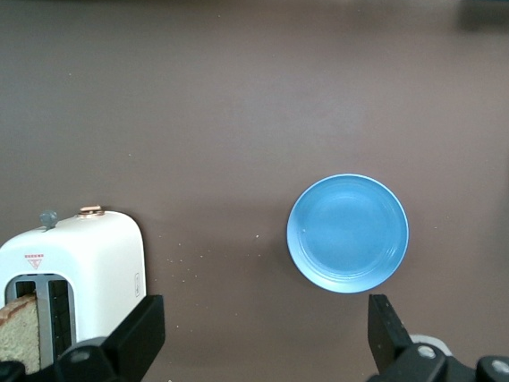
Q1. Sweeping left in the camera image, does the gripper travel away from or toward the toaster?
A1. toward

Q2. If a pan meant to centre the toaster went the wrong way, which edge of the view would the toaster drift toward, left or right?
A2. left

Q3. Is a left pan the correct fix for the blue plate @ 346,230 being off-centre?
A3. no

